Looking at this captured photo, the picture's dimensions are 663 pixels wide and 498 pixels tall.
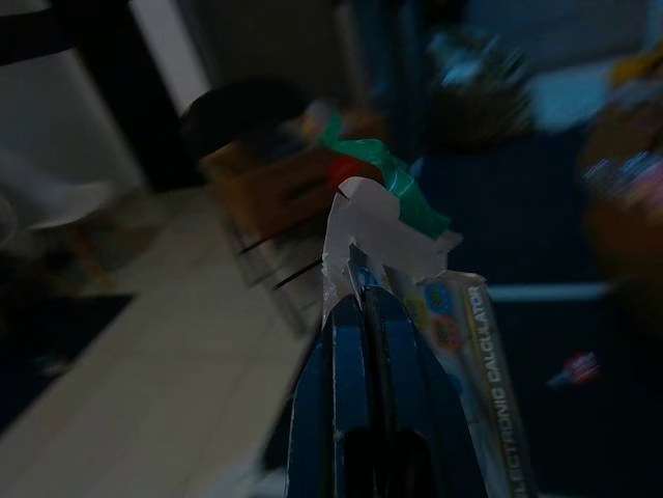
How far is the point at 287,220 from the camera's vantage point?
3.351 feet

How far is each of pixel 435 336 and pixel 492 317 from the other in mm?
22

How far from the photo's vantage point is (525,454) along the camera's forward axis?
123mm

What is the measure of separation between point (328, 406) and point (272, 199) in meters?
0.930

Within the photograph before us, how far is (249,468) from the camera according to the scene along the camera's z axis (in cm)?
96.3

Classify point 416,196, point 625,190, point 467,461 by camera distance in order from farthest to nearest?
point 625,190 → point 416,196 → point 467,461

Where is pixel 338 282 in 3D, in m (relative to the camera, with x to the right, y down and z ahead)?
(0.002, 0.010, 0.118)

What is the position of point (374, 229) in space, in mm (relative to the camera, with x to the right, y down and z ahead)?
(14, -5, 140)

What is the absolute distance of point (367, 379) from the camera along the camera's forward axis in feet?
0.246

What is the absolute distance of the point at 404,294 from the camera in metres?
0.145

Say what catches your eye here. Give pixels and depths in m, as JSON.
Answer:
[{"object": "wrapper", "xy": [456, 342], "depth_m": 0.141}]

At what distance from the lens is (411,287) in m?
0.147

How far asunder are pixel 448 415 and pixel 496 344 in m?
0.079

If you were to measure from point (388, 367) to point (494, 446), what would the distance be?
0.075 m

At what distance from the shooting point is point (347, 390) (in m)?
0.072

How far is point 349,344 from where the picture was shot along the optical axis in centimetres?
8.1

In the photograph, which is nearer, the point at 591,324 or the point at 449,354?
the point at 449,354

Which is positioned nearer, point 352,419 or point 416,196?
point 352,419
